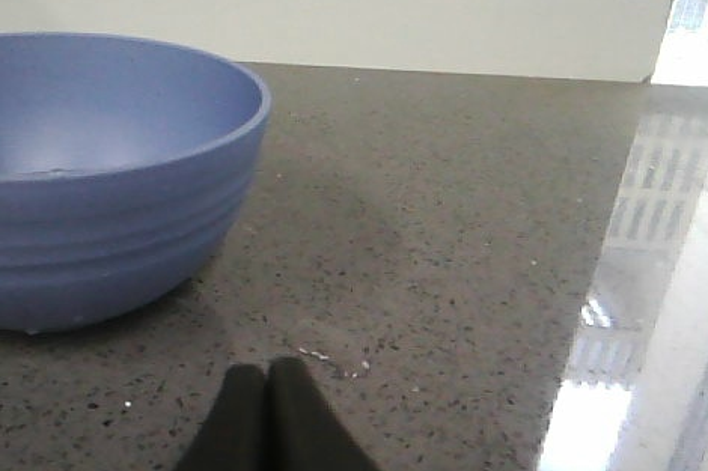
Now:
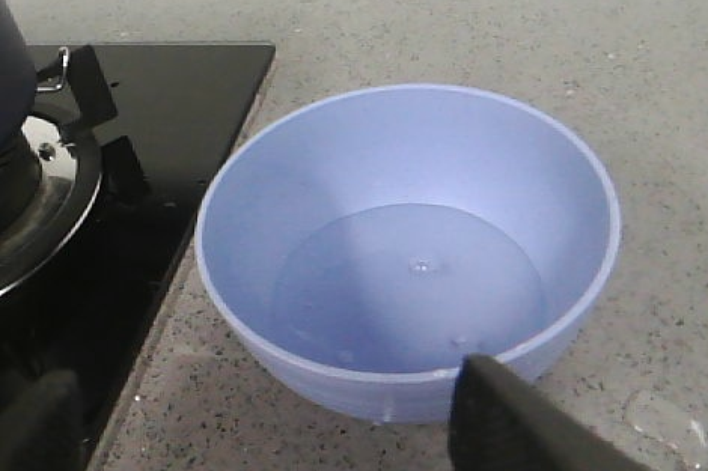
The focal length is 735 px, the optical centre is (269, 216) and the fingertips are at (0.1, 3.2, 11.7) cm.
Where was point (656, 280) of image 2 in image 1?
[321, 245]
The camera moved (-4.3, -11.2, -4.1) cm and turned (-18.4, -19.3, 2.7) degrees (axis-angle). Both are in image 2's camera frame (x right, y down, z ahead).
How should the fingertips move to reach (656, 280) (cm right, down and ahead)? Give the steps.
Same point in image 1: (321, 245)
Lens distortion: small
Corrected for the turn = (321, 245) rotated by (18.4, 19.3, -2.7) degrees = (592, -17)
Shift in y = -17 − 280 = -297 px
Pixels from centre = -17 − 216 = -233 px
Depth = (focal length × move down − pixels from centre × move ahead) ÷ shift = (735 × (-11.2) − (-233) × (-4.1)) ÷ (-297) = (-8232 − 955.3) ÷ (-297) = -9187.3 ÷ (-297) = 30.9 cm
Right of the camera ≈ 16.1 cm
Down from the camera ≈ 2.7 cm
Offset = (right, down, depth) − fingertips = (16.1, 2.7, 30.9) − (0.1, 3.2, 11.7) = (16.0, -0.5, 19.2) cm
Would the fingertips close on that exact spot? no
